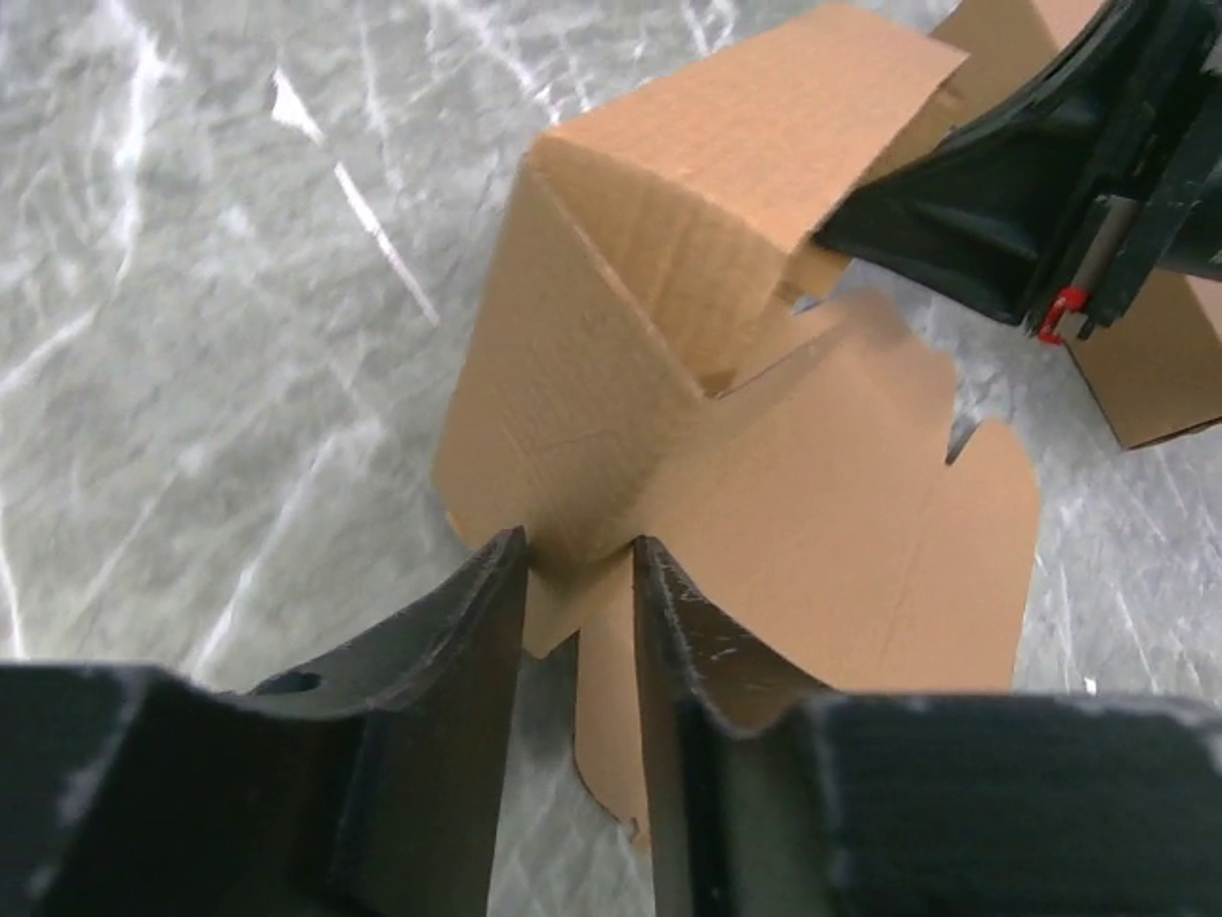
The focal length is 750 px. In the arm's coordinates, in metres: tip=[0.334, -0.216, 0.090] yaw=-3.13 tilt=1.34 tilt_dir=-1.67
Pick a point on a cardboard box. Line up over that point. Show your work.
Cardboard box: at (646, 390)
Where the gripper would land: (578, 552)
Gap right in the picture ~ -0.005 m, ignoring height (the point only appears right of the landing spot because of the viewpoint)
Gap up in the picture ~ 0.015 m
Picture right, in the arm's axes = (cos(yaw), sin(yaw)) = (cos(-3.13), sin(-3.13)) = (-1.000, -0.012)
Picture up, in the arm's axes = (-sin(yaw), cos(yaw)) = (0.012, -1.000)
Move = gap right * picture right + gap up * picture up = -0.005 * (-1.000, -0.012) + 0.015 * (0.012, -1.000) = (0.005, -0.015) m
New position = tip + move = (0.334, -0.216) + (0.005, -0.015) = (0.339, -0.231) m
Distance to move = sqrt(0.005**2 + (-0.015)**2) = 0.016 m
Lined up before the move (within 0.02 m)? 0.016 < 0.02, so yes
